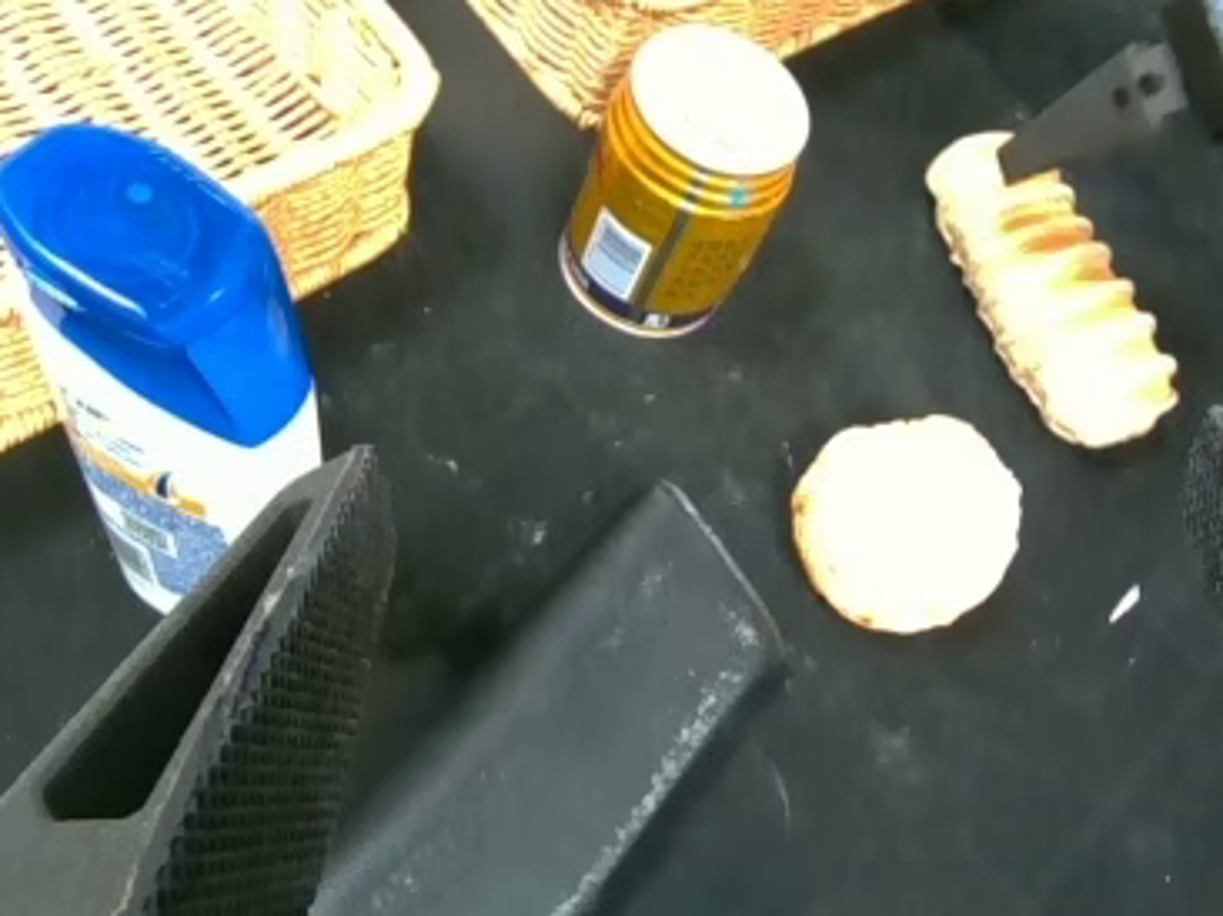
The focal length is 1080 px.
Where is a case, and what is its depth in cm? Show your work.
Pixel: (536, 777)
Endpoints: (439, 737), (619, 865)
Size in the image = √((619 − 439)² + (865 − 737)²) = 221 px
Real size ≈ 6.0 cm
Depth = focal length × real size / size in the image = 1080 × 6.0 / 221 = 29.3 cm
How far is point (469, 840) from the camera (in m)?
0.277
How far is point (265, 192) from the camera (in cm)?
29.5
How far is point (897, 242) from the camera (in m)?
0.462
